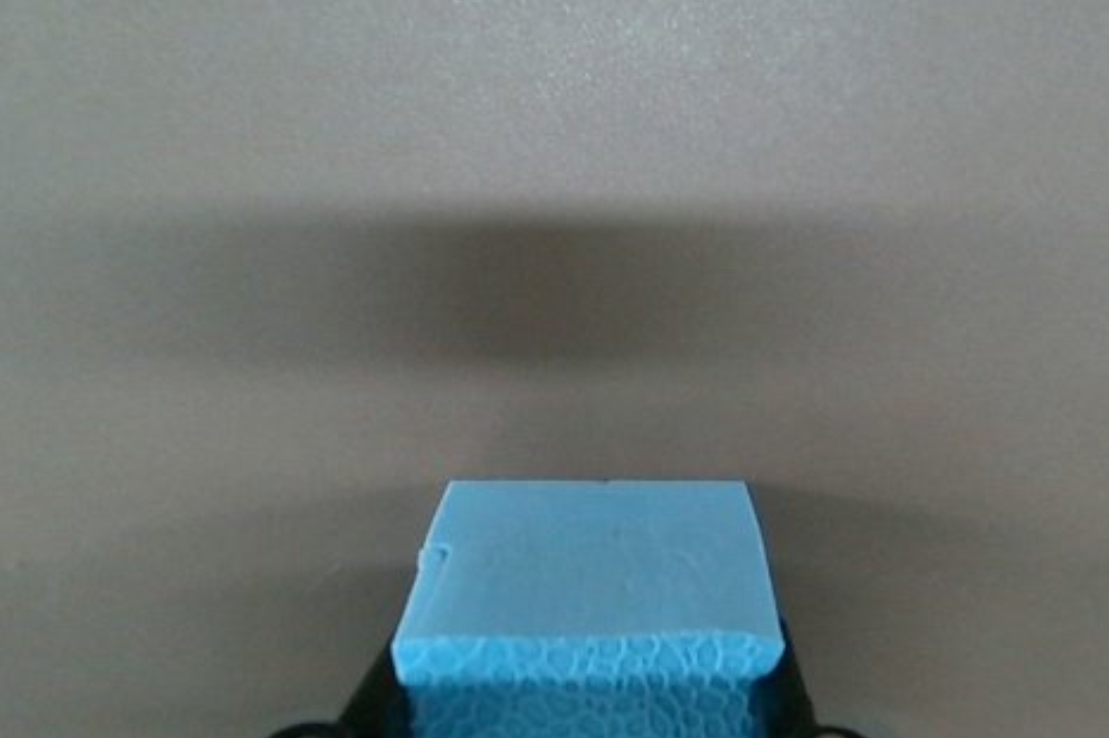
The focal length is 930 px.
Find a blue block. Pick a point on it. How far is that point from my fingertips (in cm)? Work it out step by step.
Where the fingertips would meet: at (592, 663), depth ≈ 16.4 cm
Blue block: at (586, 639), depth ≈ 13.1 cm
Ahead = object depth - fingertip depth = 13.1 - 16.4 = -3.3 cm
Right of the fingertips ≈ 0.1 cm
Down from the fingertips ≈ -1.6 cm
Distance = sqrt(ahead^2 + right^2 + down^2) = sqrt((-3.3)^2 + 0.1^2 + (-1.6)^2) = 3.7 cm
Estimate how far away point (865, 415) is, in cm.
18.0
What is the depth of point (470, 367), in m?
0.174
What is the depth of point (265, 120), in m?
0.163
